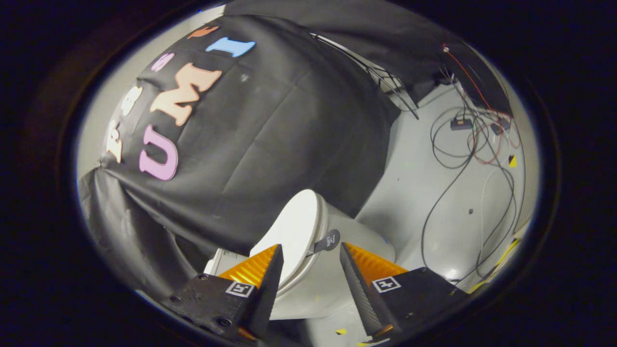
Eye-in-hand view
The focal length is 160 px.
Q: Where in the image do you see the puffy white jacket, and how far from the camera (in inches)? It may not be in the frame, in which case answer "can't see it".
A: can't see it
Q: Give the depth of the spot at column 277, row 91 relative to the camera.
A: about 21.3 inches
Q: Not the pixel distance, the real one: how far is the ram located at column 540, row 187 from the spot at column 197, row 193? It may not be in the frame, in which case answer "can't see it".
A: can't see it
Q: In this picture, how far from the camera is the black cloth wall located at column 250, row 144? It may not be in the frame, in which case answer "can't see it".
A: about 23.6 inches
